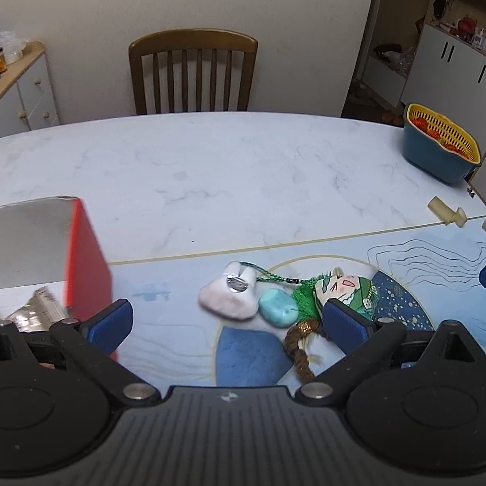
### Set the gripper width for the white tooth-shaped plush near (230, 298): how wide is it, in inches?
1.8 in

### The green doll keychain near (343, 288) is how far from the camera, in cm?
25.6 cm

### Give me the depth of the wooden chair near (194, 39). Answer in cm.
89.5 cm

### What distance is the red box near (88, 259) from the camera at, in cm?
21.0 cm

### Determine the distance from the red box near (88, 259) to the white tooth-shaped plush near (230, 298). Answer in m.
0.123 m

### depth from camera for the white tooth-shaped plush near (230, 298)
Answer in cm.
26.0 cm

